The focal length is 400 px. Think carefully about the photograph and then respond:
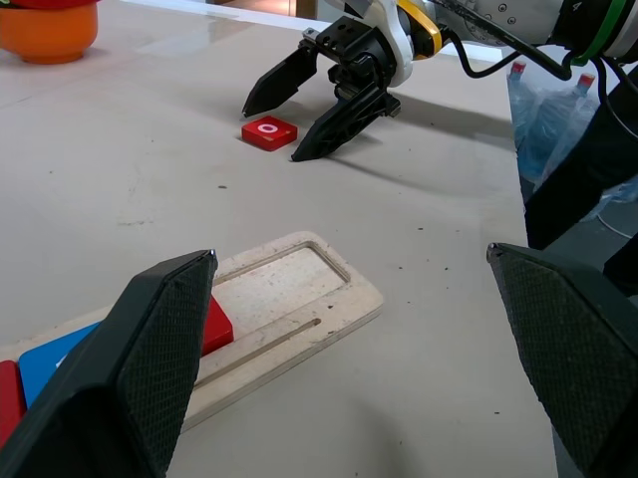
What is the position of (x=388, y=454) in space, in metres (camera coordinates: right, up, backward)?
(0.022, -0.070, -0.127)

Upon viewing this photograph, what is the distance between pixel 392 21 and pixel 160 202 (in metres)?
0.195

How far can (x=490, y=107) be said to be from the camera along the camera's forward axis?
404 millimetres

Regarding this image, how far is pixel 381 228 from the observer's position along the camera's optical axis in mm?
223

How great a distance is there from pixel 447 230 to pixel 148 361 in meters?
0.194

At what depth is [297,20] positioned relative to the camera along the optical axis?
2.127ft

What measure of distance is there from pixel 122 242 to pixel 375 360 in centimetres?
13.5

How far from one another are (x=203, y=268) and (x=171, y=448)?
0.040 meters

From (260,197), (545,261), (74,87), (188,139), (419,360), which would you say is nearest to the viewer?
(545,261)

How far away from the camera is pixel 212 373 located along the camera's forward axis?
0.462 ft

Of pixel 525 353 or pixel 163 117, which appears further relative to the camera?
pixel 163 117

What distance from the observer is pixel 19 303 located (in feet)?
0.523

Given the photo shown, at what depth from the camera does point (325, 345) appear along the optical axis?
0.520 feet

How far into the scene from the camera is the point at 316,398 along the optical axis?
14.1 centimetres

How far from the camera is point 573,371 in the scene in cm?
7.0

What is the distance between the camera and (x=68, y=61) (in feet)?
1.274

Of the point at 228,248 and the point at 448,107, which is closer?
the point at 228,248

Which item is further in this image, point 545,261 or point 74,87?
point 74,87

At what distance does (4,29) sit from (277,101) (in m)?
0.250

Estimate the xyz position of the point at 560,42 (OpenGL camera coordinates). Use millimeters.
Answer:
(173, 142, -281)

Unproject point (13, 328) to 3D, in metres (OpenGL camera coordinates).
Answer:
(-0.119, -0.035, -0.150)

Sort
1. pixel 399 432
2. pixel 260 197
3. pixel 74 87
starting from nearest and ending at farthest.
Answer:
pixel 399 432, pixel 260 197, pixel 74 87

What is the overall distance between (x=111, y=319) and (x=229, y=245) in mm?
134
